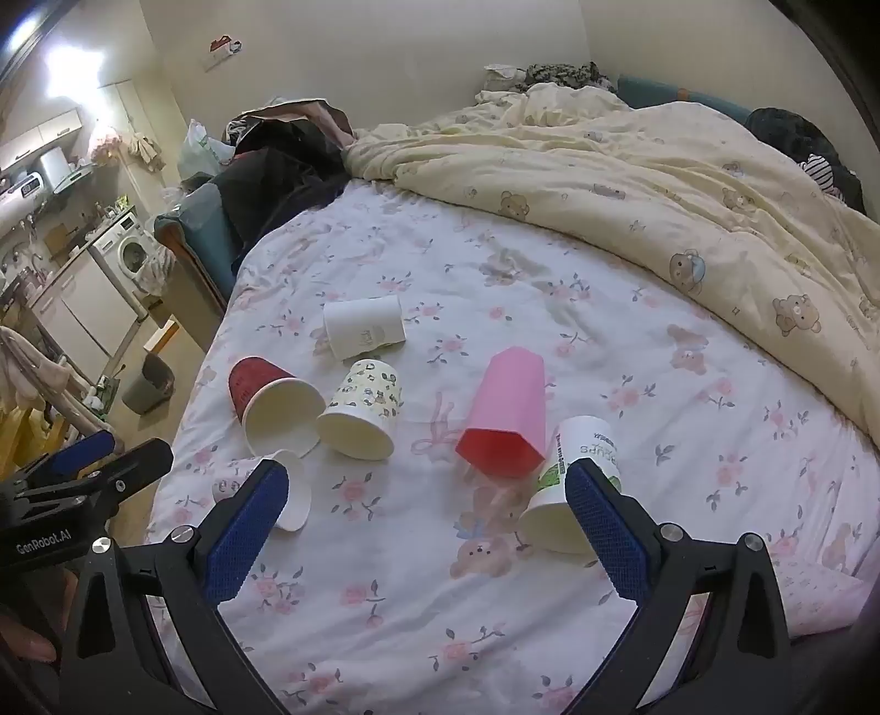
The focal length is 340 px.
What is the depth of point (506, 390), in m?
0.252
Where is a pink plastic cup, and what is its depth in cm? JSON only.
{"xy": [502, 440], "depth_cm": 22.9}
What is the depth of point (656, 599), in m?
0.044
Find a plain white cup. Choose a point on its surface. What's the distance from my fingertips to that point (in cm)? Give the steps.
Where the fingertips would meet: at (429, 459), depth ≈ 12.9 cm
Plain white cup: at (358, 326), depth ≈ 35.3 cm
Ahead = object depth - fingertip depth = 35.3 - 12.9 = 22.4 cm
Right of the fingertips ≈ -7.3 cm
Down from the fingertips ≈ -7.9 cm
Straight-line distance = sqrt(ahead^2 + right^2 + down^2) = sqrt(22.4^2 + (-7.3)^2 + (-7.9)^2) = 24.8 cm
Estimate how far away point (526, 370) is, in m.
0.268
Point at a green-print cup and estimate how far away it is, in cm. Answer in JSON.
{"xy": [548, 524], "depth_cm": 18.9}
